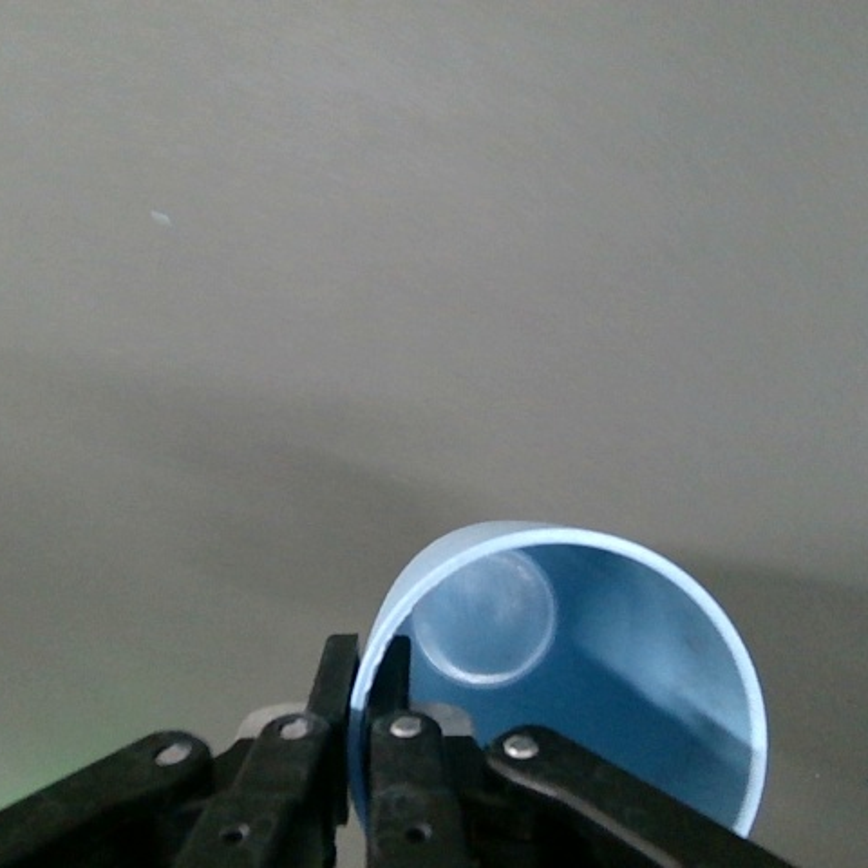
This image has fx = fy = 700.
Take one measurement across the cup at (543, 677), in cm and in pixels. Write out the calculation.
True span ≈ 7.9 cm
Endpoints: (358, 673), (758, 682)
Span in pixels = √((758 − 358)² + (682 − 673)²) = 400 px
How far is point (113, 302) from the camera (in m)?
0.38
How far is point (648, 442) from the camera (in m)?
0.30
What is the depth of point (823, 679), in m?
0.29
